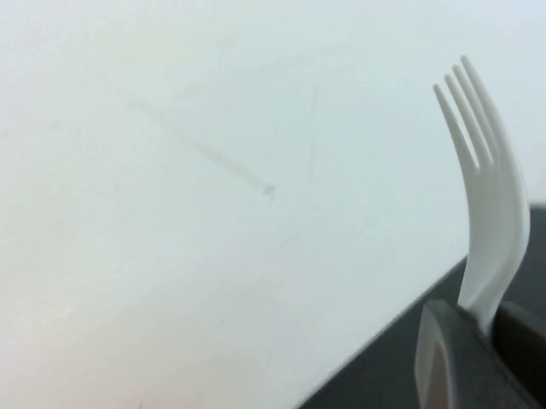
(1) depth of the spot at pixel (131, 381) relative to the spot at pixel (84, 308), how much more
[mm]
Solution: about 42 mm
(2) Hey, which is nearer the camera, the spot at pixel (198, 365) or the spot at pixel (322, 245)?
Solution: the spot at pixel (198, 365)
(3) How far back from the lens is the spot at pixel (380, 278)? [mm]
Solution: about 485 mm
(4) Tell me if the spot at pixel (24, 141) is nearer to the camera than 300 mm. (yes/no)
Solution: yes
